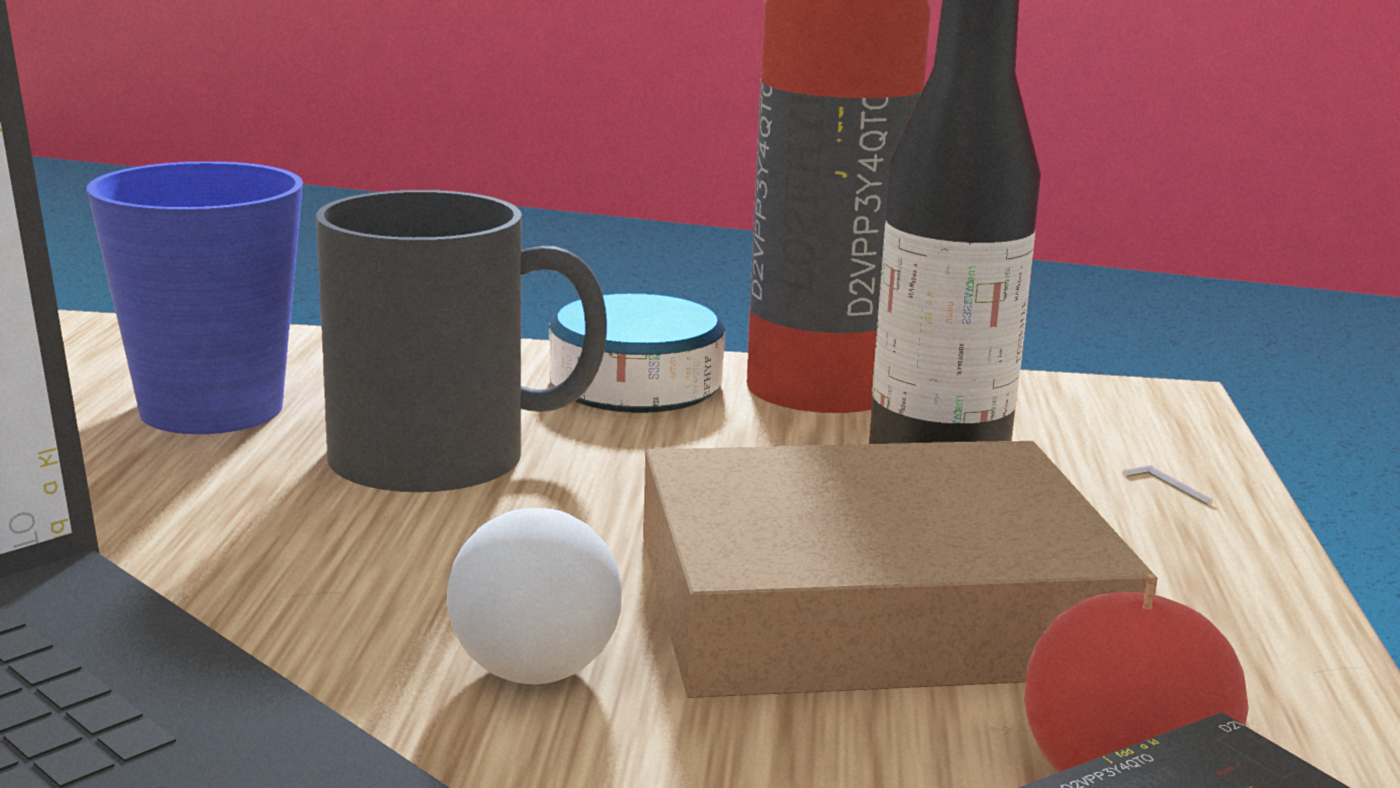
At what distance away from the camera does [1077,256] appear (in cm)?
385.5

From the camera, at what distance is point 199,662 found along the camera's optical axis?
1.724 ft

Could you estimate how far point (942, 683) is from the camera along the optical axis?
0.551 m

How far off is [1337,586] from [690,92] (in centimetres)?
344.1

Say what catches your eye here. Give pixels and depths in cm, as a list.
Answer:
- ball (534,596): 51.3 cm
- cup (201,288): 70.5 cm

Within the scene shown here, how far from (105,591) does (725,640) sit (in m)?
0.215

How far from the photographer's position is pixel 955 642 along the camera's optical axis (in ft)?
1.792

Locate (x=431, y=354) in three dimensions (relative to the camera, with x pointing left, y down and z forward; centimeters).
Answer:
(10.8, -1.6, 66.6)

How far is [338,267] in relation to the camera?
2.177 feet

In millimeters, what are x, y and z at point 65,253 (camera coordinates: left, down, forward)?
(1387, -307, 3634)

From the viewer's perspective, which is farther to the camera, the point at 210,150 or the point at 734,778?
the point at 210,150

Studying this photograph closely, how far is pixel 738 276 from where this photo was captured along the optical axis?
11.997ft

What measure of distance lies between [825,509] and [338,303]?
0.220 meters

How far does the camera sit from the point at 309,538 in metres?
0.641

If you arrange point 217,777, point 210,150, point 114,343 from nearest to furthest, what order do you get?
point 217,777 → point 114,343 → point 210,150

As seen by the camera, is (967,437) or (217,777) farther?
(967,437)

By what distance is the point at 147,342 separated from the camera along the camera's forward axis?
28.32 inches

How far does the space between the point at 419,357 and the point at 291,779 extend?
0.768ft
